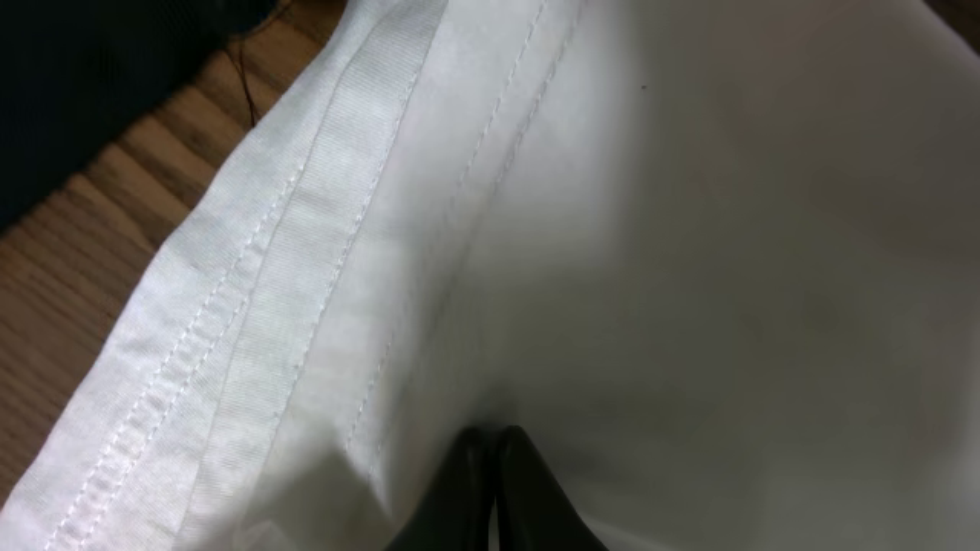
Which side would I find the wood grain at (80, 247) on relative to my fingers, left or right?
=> Left
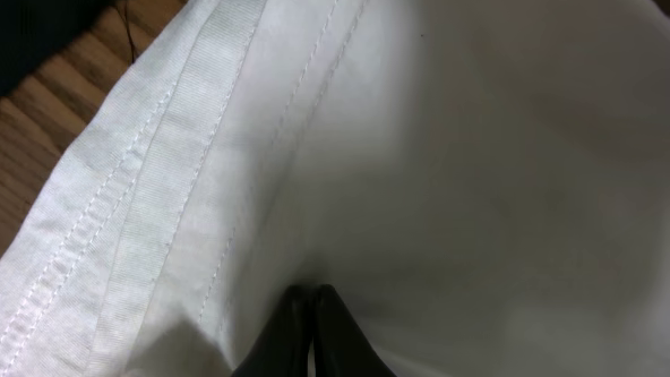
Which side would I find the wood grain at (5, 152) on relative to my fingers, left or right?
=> Left
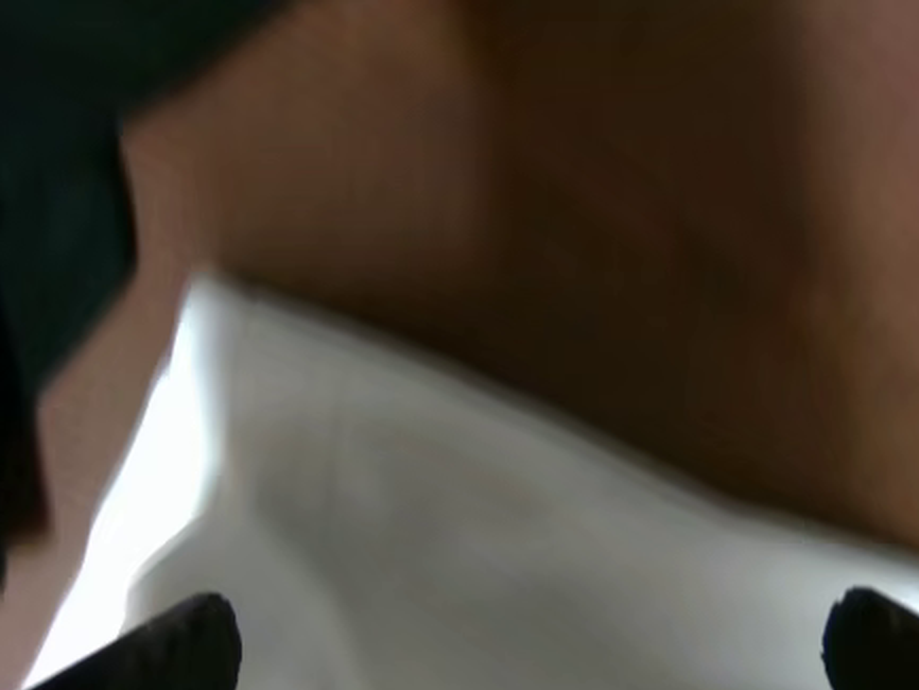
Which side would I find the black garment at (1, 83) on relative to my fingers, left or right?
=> Left
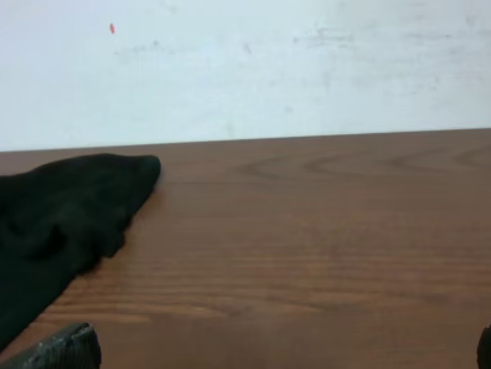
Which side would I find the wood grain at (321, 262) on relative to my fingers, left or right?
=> Right
